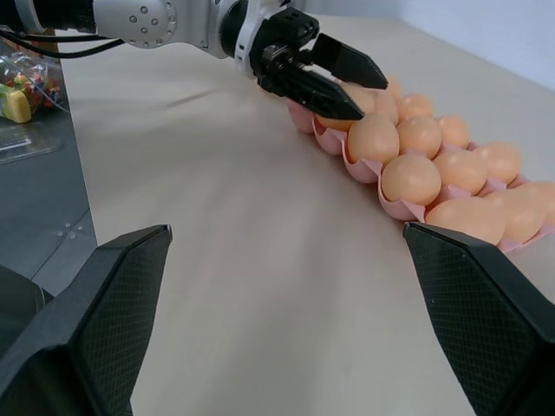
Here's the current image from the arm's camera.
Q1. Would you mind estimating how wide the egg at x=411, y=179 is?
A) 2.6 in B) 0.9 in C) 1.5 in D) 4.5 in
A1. C)

